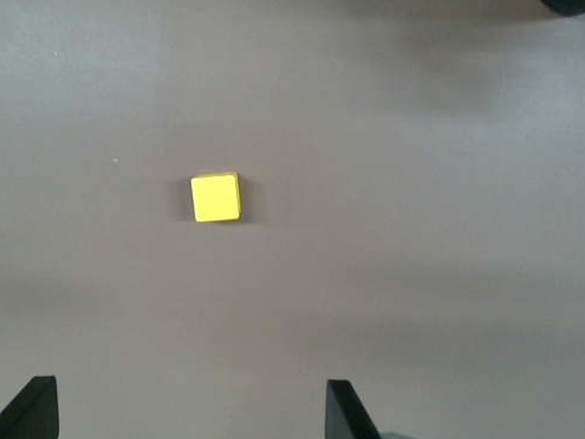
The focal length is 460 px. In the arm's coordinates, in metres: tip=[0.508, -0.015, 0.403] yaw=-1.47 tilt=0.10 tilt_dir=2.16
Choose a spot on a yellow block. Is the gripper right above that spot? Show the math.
Yellow block: at (216, 189)
Where the gripper would land: (242, 219)
Gap right in the image ≈ -0.027 m
Gap up in the image ≈ 0.041 m
Image right, in the arm's axes = (cos(yaw), sin(yaw)) = (cos(-1.47), sin(-1.47)) = (0.101, -0.995)
Image up, in the arm's axes = (-sin(yaw), cos(yaw)) = (0.995, 0.101)
Move = gap right × image right + gap up × image up = -0.027 × (0.101, -0.995) + 0.041 × (0.995, 0.101) = (0.038, 0.031) m
New position = tip + move = (0.508, -0.015) + (0.038, 0.031) = (0.546, 0.016) m
Length of the move = √(0.038² + 0.031²) = 0.049 m
Lined up (within 0.02 m)? 0.049 ≥ 0.02, so no
